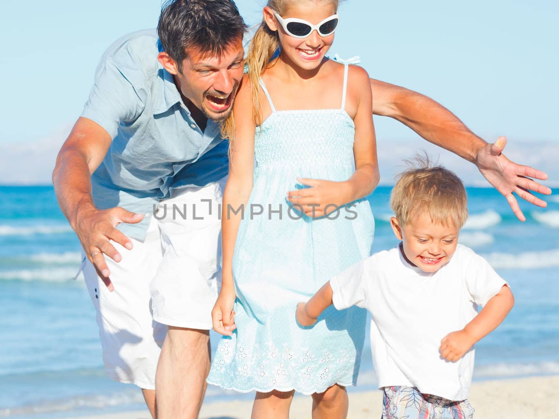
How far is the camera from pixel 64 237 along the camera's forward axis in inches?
632

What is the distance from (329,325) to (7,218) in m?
17.8

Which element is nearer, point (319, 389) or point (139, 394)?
point (319, 389)

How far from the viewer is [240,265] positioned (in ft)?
10.1

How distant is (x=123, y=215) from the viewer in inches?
84.2

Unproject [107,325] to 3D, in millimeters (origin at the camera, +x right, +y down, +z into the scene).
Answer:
(-1019, 686, 4125)

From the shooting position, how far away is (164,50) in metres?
3.28

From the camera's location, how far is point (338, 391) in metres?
3.18

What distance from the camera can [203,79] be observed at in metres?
3.11

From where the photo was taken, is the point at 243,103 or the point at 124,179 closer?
the point at 243,103

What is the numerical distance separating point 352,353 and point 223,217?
2.74 feet

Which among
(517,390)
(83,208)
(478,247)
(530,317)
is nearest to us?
(83,208)

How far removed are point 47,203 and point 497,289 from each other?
851 inches

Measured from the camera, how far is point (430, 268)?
8.65 ft

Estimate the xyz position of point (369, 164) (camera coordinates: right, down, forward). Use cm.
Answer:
(41, -20, 318)

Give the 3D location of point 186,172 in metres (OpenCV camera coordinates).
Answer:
(-0.51, -0.21, 3.87)

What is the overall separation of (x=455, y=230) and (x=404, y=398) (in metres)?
0.68

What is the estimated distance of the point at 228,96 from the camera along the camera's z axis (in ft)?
10.2

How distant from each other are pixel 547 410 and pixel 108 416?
302 cm

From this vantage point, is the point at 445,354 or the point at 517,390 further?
the point at 517,390

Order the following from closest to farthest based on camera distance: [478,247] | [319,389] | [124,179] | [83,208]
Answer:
[83,208] < [319,389] < [124,179] < [478,247]

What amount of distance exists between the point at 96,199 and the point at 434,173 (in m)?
2.14

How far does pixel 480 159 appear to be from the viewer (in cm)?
327
